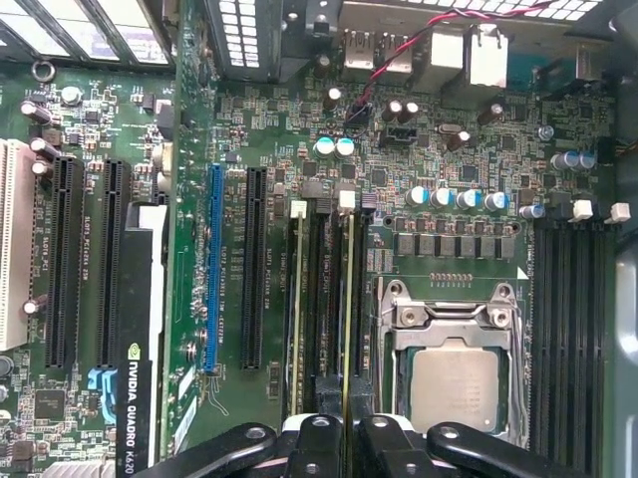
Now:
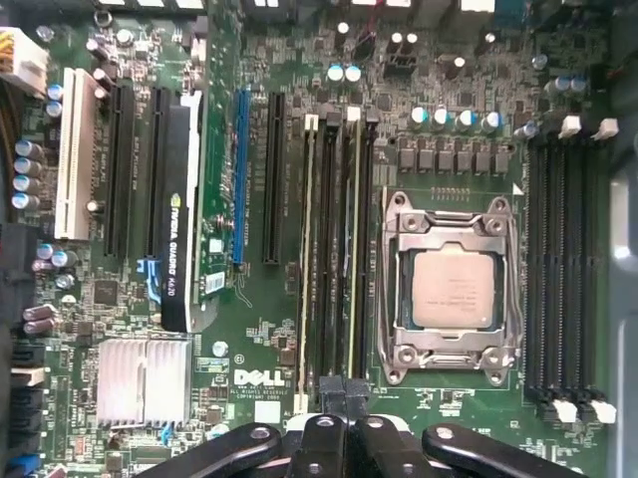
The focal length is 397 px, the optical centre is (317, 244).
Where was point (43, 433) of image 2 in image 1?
out of view
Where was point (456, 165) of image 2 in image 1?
[458, 251]
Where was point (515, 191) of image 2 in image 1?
[520, 275]
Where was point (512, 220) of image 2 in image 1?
[517, 309]
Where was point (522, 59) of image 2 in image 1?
[528, 129]
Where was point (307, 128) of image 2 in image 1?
[294, 216]
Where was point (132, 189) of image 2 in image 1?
[81, 280]
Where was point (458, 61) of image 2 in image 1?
[463, 135]
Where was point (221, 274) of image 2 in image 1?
[193, 403]
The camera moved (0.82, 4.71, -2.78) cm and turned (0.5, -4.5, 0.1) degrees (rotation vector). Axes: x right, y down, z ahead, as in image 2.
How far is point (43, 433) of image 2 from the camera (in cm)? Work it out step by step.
Match in image 1: out of view, so can't triangulate
Depth by eye ~ 20.4 cm
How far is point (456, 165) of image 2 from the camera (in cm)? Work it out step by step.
Match in image 1: (458, 251)
Lens distortion: small
With the camera's turn undone = (458, 251) rotated by (-0.5, 4.5, -0.1) degrees = (494, 254)
Disparity in y = 254 - 165 = 89 px
Pixels from centre = 254 - 244 = 10 px
Depth = (focal length * move down - pixels from centre * move ahead) / disparity = (397 * 4.71 - 10 * (-2.78)) / 89 = (1869.87 - (-27.8)) / 89 = 1897.67 / 89 = 21.3 cm
